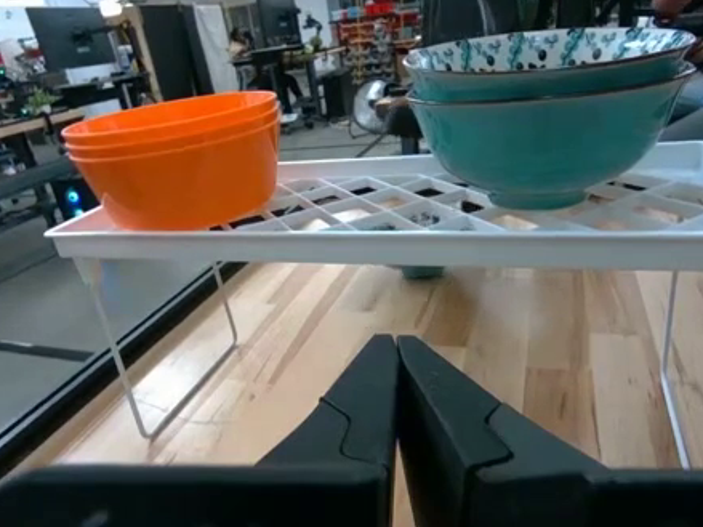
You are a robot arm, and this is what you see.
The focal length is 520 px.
3D distance between the surface at 702,338 and the surface at 213,426: 351 millimeters
less depth (the surface at 702,338 vs the surface at 18,245): the surface at 702,338
farther of the surface at 114,244 and the surface at 213,426: the surface at 213,426
depth reading for the surface at 45,316: 2630 millimeters
nearer item, the surface at 429,433 vs the surface at 77,152: the surface at 429,433
